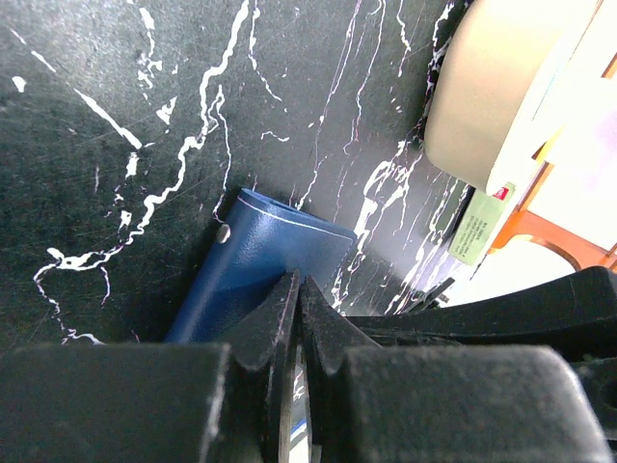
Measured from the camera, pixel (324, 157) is 5.9 inches away.
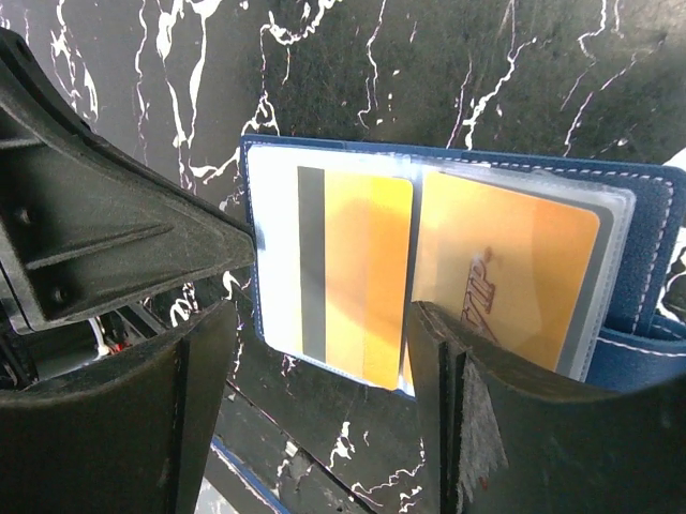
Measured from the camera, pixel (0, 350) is 11.0 inches away.
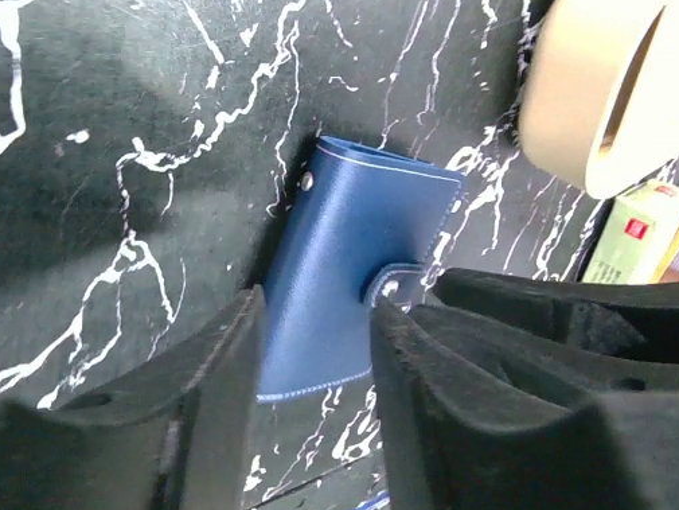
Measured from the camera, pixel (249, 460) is 10.4 inches away.
